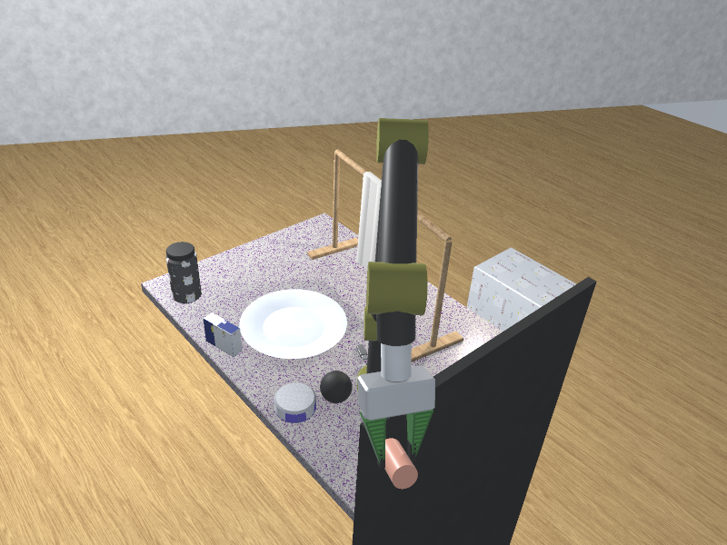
Which one is closer to the lens, point (482, 309) or the box seen at (223, 334), in this image?
Answer: the box seen at (223, 334)
Which one is closer to the lens, the cylinder seen at (399, 465) or the can seen at (294, 402), in this image?
Answer: the cylinder
Which one is closer to the lens, the jar seen at (184, 272) or point (288, 401), in this image?
Answer: point (288, 401)
Which one is closer to the lens, point (278, 292) or point (389, 220), in this image?
Answer: point (389, 220)
Which one is closer to the lens, point (235, 330) or point (404, 300), in this image?
Answer: point (404, 300)
What distance separates point (311, 393) from the camera?
Answer: ~128 centimetres
